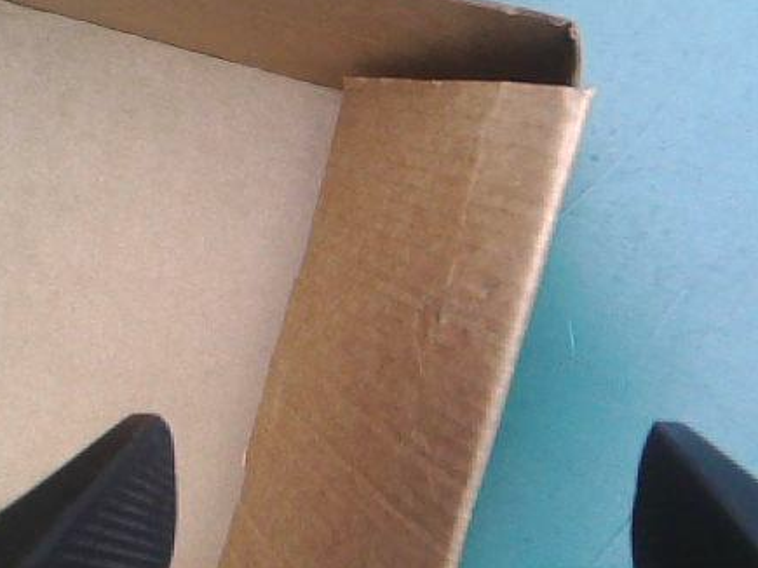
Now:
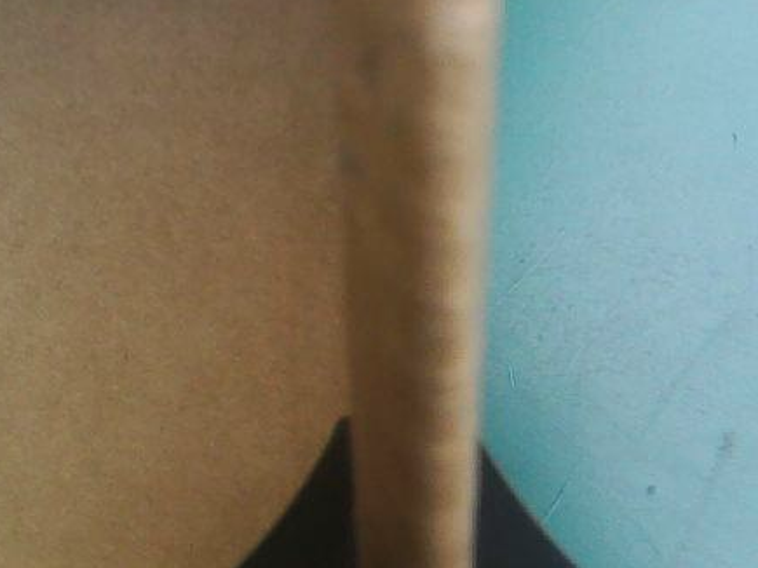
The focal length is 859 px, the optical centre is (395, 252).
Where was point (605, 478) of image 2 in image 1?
hidden
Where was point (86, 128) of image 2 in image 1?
out of view
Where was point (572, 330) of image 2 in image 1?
[668, 268]
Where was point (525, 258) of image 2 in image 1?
[599, 153]
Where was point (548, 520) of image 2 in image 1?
[620, 539]
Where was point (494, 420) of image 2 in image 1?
[546, 398]
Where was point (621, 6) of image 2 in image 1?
out of view
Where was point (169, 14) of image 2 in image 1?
out of view
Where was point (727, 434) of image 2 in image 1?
out of view
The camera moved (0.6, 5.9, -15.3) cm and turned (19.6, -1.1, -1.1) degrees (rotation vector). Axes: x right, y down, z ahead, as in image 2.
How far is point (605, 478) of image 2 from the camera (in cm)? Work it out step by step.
Match in image 1: hidden, so can't triangulate
Depth ~ 37.7 cm
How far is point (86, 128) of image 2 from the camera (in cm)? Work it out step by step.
Match in image 1: out of view, so can't triangulate
Depth ~ 19.3 cm
